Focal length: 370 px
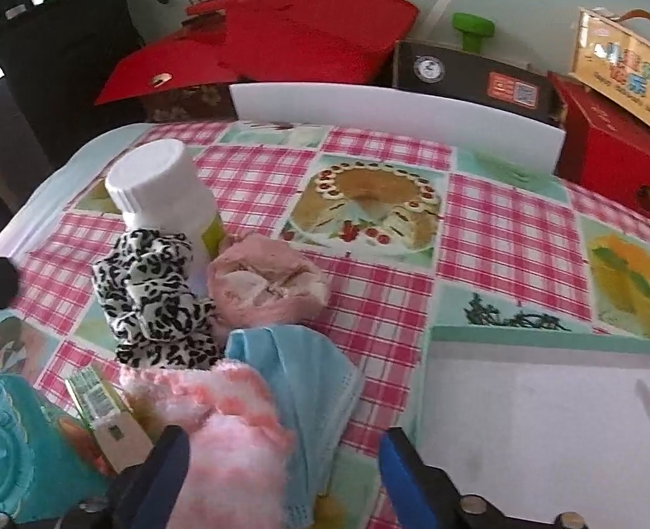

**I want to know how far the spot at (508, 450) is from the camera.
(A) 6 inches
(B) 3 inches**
A

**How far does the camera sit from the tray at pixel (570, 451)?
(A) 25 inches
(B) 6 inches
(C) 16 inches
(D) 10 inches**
B

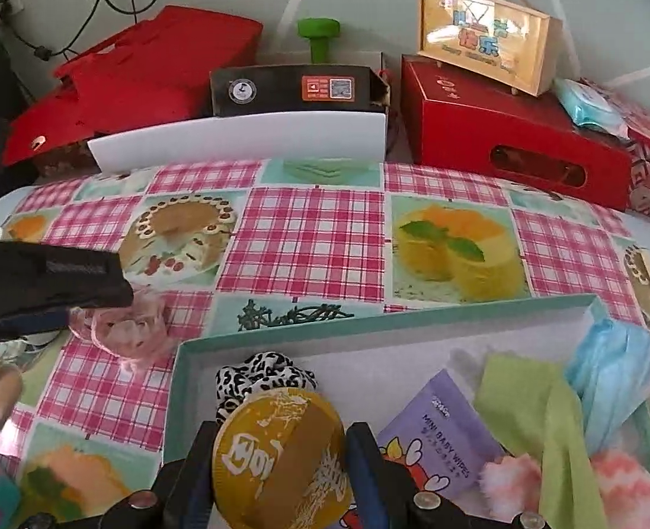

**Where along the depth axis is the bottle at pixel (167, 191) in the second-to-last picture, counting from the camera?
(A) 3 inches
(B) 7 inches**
B

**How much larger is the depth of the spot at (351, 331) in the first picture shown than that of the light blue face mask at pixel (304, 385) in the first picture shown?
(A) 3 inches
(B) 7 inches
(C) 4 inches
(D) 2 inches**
A

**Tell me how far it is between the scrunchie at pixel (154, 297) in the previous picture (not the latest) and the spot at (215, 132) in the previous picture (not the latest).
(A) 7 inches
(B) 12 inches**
B

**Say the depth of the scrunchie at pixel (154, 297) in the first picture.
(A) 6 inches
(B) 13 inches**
A

